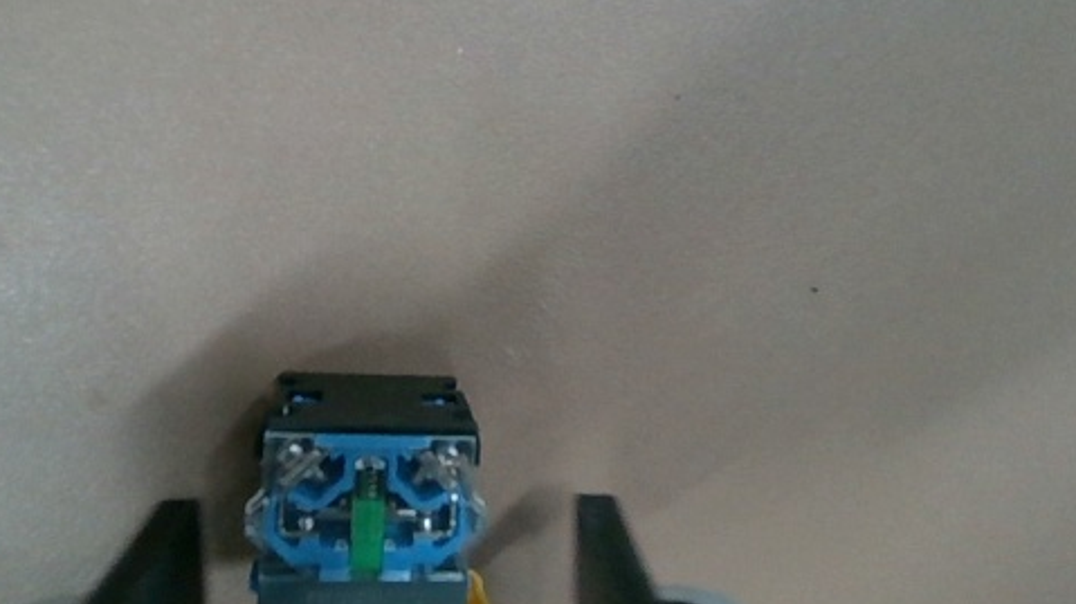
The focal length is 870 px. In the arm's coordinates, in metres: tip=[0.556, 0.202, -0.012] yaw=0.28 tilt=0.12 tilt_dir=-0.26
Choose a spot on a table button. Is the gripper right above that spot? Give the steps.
Table button: pixel (367, 522)
Going straight down, the gripper lands at: (390, 534)
Offset right in the image ≈ -0.005 m
Offset up in the image ≈ 0.019 m
Image right, in the arm's axes = (cos(yaw), sin(yaw)) = (cos(0.28), sin(0.28)) = (0.961, 0.276)
Image up, in the arm's axes = (-sin(yaw), cos(yaw)) = (-0.276, 0.961)
Move = offset right × image right + offset up × image up = -0.005 × (0.961, 0.276) + 0.019 × (-0.276, 0.961) = (-0.010, 0.017) m
Target = tip + move = (0.556, 0.202) + (-0.010, 0.017) = (0.546, 0.219) m
Length of the move = √((-0.010)² + 0.017²) = 0.01972 m
Lined up (within 0.02 m)? 0.01972 < 0.02, so yes
